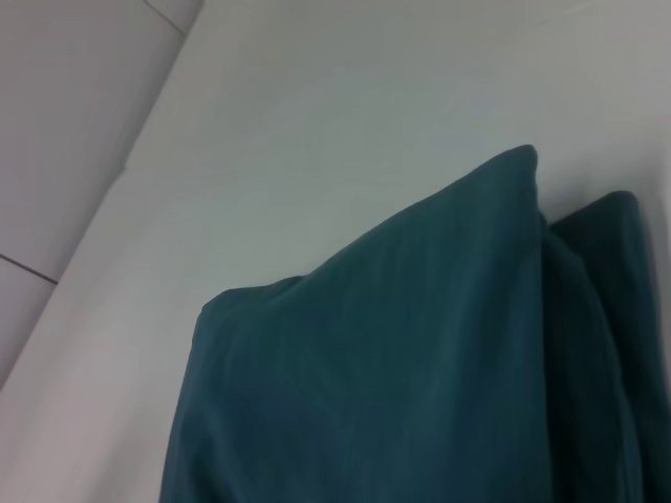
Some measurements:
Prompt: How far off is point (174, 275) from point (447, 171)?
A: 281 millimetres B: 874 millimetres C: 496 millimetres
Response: A

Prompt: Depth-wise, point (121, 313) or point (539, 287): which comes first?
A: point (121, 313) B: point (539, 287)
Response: B

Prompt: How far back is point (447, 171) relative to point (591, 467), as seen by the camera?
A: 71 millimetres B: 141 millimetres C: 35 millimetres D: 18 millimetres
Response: B

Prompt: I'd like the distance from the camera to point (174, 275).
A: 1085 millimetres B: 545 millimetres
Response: B

